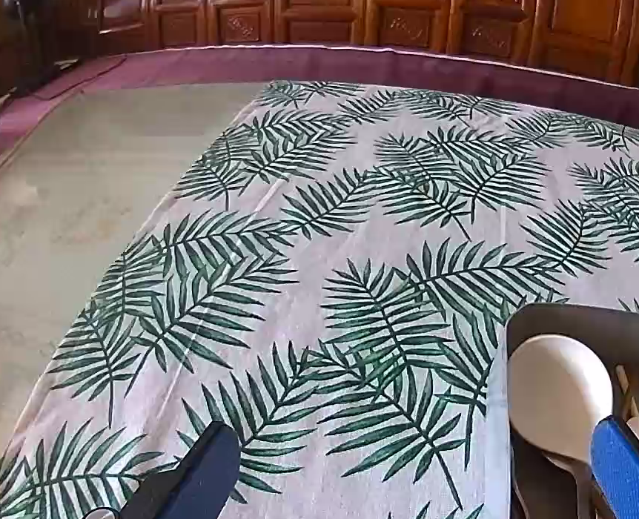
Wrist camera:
What's the camera depth reading for pixel (602,392)?
It's roughly 7.2 inches from the lens.
What's the camera depth reading for pixel (230,16)?
It's roughly 47.7 inches from the lens.
What's the camera depth reading for pixel (146,96)?
It's roughly 25.3 inches from the lens.
